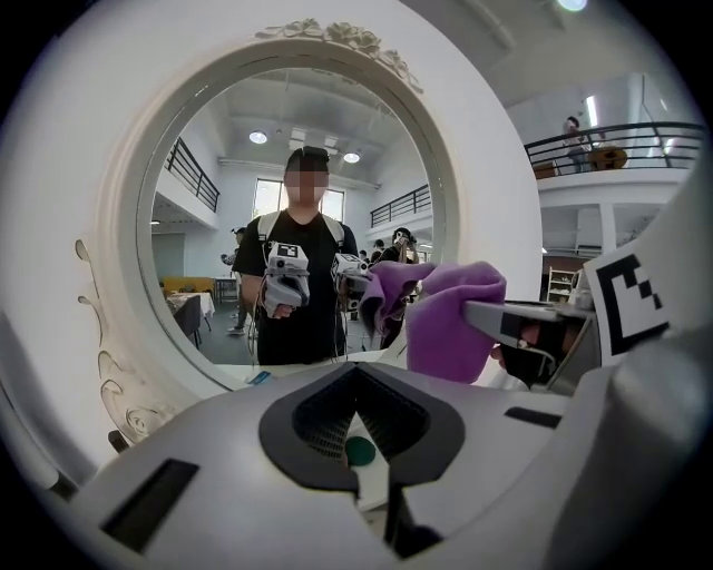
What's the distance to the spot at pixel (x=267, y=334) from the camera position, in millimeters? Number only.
596
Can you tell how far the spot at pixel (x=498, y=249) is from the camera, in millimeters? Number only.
338
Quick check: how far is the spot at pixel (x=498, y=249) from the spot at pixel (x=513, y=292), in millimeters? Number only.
170
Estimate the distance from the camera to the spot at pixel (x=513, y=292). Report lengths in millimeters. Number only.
395
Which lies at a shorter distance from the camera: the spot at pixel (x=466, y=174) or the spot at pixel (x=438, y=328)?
spot at pixel (x=438, y=328)
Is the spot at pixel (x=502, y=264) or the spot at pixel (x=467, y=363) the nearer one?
spot at pixel (x=467, y=363)
